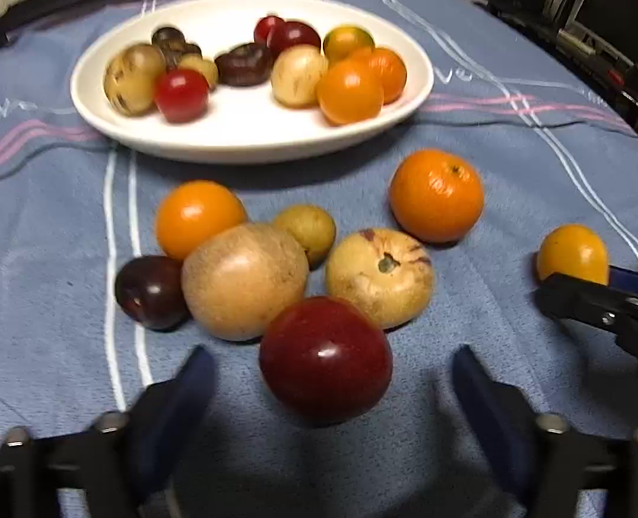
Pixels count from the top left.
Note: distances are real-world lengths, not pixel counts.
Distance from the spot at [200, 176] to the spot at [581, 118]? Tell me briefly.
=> Best guess: 0.343 m.
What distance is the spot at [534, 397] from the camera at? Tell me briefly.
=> Estimated at 0.128 m.
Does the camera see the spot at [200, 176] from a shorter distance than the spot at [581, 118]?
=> Yep.
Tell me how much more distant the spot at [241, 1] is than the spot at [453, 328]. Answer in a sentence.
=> The spot at [241, 1] is 0.133 m farther back.
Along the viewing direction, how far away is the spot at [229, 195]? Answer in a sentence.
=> Its depth is about 0.142 m.
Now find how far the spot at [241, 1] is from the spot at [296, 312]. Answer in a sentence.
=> They're about 0.322 m apart.
